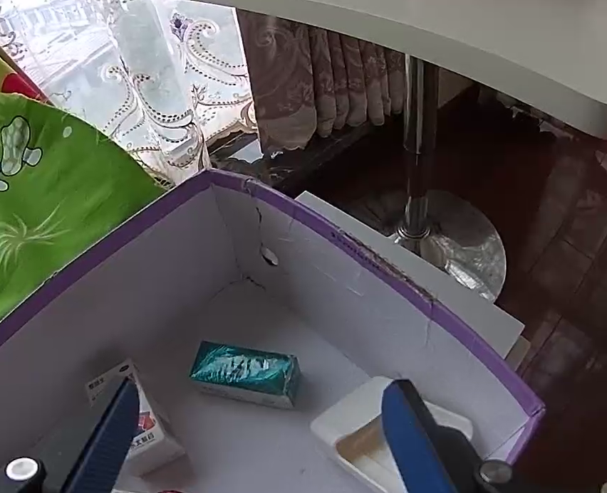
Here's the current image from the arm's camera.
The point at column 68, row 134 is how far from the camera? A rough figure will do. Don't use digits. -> Thirty centimetres
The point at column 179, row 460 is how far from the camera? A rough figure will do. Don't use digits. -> Twenty-six centimetres
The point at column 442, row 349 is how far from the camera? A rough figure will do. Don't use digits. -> Twenty-one centimetres
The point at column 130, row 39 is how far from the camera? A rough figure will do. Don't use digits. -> Sixty-nine centimetres
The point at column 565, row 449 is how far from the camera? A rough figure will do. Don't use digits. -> Sixty-nine centimetres
